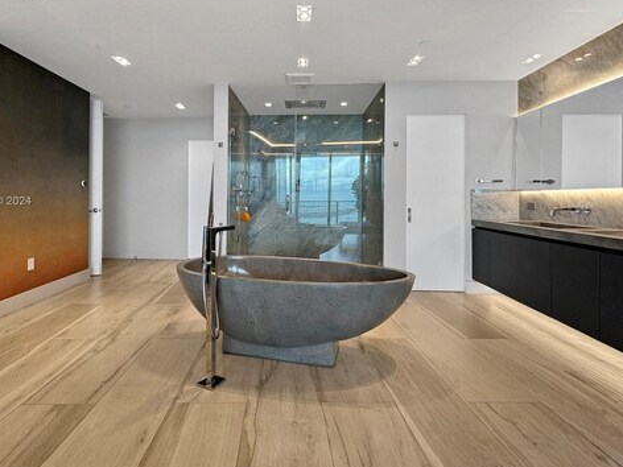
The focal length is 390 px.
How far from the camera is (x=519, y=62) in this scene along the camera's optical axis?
3.87m

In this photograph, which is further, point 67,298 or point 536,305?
point 67,298

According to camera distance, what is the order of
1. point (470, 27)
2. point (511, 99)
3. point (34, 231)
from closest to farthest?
point (470, 27)
point (34, 231)
point (511, 99)

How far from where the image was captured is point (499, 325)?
347cm

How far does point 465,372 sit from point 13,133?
13.7 ft

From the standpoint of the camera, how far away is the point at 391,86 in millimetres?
4485

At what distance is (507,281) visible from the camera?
3538mm

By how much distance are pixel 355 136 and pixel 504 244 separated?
256 cm

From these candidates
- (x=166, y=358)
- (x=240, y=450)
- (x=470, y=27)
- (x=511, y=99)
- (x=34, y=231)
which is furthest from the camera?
(x=511, y=99)

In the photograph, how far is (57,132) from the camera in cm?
408

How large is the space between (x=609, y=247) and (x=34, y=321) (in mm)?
4185

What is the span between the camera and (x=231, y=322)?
2.36 meters

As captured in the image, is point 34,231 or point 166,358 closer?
point 166,358

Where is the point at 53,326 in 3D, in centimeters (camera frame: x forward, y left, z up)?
(308, 210, -75)

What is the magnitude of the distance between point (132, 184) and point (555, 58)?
605 cm

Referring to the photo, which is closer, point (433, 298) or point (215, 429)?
point (215, 429)

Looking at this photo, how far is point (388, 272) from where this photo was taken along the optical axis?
2.59 meters

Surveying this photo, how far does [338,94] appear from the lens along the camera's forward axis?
4835mm

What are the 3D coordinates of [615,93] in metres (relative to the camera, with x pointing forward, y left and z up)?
(3.17, -2.41, 1.13)

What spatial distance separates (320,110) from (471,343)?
3509 millimetres

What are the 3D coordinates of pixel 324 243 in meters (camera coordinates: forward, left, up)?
(5.37, -0.16, -0.12)

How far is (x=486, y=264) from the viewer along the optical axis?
3974 mm

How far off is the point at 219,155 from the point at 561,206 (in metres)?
3.63
